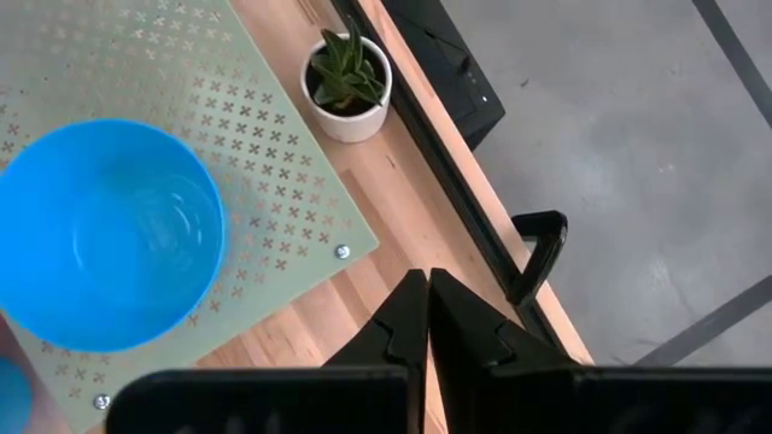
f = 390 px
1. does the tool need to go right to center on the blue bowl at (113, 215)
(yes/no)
No.
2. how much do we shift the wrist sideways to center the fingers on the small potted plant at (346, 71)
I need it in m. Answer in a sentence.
Lining my fingers up with the small potted plant at (346, 71) takes a sideways move of 0.049 meters to the left.
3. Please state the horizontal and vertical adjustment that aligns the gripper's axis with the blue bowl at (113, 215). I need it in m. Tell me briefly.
Shift 0.183 meters to the left and 0.026 meters down.
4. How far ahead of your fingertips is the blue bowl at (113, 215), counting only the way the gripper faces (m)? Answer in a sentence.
Ignoring sideways offset, the blue bowl at (113, 215) is ahead of the fingertips along the tool axis by 0.129 meters.
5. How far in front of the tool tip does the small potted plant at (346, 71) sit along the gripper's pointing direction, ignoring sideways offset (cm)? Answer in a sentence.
For the fingertips to be even with the small potted plant at (346, 71), the arm must advance 24.2 centimeters.
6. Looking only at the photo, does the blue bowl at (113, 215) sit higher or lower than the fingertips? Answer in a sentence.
The blue bowl at (113, 215) is higher in the photo.
